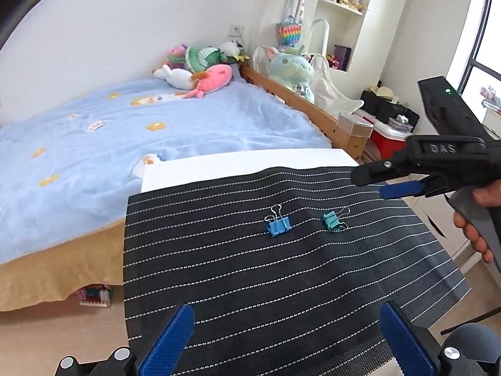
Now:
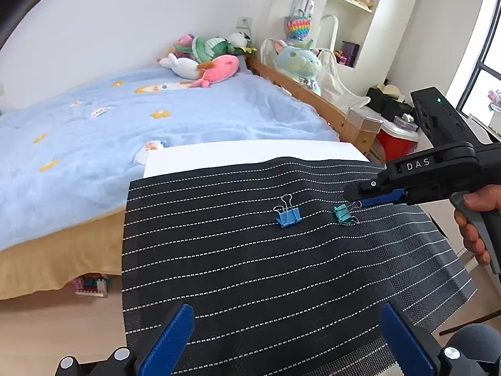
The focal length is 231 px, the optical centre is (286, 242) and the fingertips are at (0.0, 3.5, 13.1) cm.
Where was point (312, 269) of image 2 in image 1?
[302, 275]
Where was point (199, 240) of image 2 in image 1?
[195, 251]
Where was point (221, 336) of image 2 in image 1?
[216, 340]
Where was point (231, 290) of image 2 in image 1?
[225, 297]
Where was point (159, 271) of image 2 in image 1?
[158, 281]
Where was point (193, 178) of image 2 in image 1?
[188, 192]
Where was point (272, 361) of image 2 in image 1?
[267, 361]
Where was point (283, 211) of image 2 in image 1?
[274, 221]
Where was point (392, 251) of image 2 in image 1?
[381, 254]
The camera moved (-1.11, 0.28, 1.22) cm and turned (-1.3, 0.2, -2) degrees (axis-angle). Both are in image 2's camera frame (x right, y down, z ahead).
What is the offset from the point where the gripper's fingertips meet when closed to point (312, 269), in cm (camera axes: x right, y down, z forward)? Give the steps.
Match in image 1: (302, 275)
Lens distortion: small
Corrected for the turn = (302, 275) rotated by (1.3, -0.2, 2) degrees = (300, 270)
Parallax in x = 300 - 312 = -12 px
Pixels from centre = 300 - 286 = 14 px
Depth = (focal length * move right - pixels from centre * move ahead) / parallax = (231 * (-1.11) - 14 * 1.22) / (-12) = (-256.41 - 17.08) / (-12) = -273.49 / (-12) = 22.8 cm
Right of the camera = (x - centre x) * depth / focal length = (312 - 286) * 22.8 / 231 = 2.6 cm
Down from the camera = (y - centre y) * depth / focal length = (269 - 242) * 22.8 / 231 = 2.7 cm
Offset = (right, down, depth) - fingertips = (2.6, 2.7, 22.8) - (0.0, 3.5, 13.1) = (2.6, -0.8, 9.7) cm
Between the fingers? no
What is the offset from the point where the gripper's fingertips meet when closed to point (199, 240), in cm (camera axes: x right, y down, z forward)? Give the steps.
Match in image 1: (195, 251)
Lens distortion: small
Corrected for the turn = (195, 251) rotated by (1.3, -0.2, 2) degrees = (194, 243)
Parallax in x = 194 - 199 = -5 px, too small to triangulate
Estimated depth ~ 21.6 cm
Right of the camera ~ -8.6 cm
Down from the camera ~ -0.1 cm
Offset = (right, down, depth) - fingertips = (-8.6, -0.1, 21.6) - (0.0, 3.5, 13.1) = (-8.6, -3.6, 8.5) cm
Between the fingers? no
